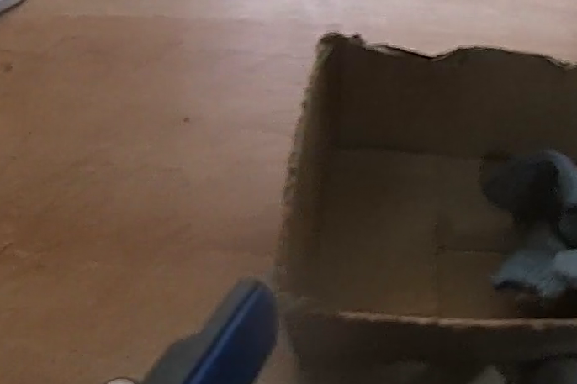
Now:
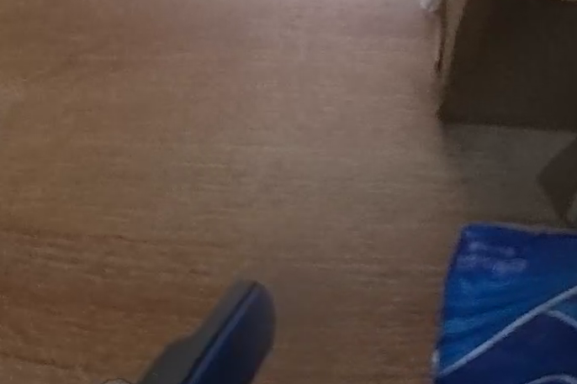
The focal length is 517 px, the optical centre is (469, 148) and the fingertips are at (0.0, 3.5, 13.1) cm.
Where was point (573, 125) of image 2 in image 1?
[420, 358]
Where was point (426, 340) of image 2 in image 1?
out of view
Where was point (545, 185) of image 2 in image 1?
out of view
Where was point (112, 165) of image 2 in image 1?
[37, 368]
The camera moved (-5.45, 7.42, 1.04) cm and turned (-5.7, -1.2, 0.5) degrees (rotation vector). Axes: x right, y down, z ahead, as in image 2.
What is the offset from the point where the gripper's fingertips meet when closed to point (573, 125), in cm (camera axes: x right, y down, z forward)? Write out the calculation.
Same point in image 1: (420, 358)
Lens distortion: too large to triangulate
Estimated depth ~ 19.0 cm
Right of the camera = (x - centre x) * depth / focal length = (573 - 469) * 19.0 / 517 = 3.8 cm
Down from the camera = (y - centre y) * depth / focal length = (125 - 148) * 19.0 / 517 = -0.8 cm
Offset = (right, down, depth) - fingertips = (3.8, -0.8, 19.0) - (0.0, 3.5, 13.1) = (3.8, -4.3, 5.9) cm
Between the fingers? no
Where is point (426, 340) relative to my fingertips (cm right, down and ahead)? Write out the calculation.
Same point in image 1: out of view, so can't triangulate
Estimated depth ~ 13.9 cm
Right of the camera ~ -1.2 cm
Down from the camera ~ 5.5 cm
Offset = (right, down, depth) - fingertips = (-1.2, 5.5, 13.9) - (0.0, 3.5, 13.1) = (-1.2, 2.0, 0.8) cm
Between the fingers? no
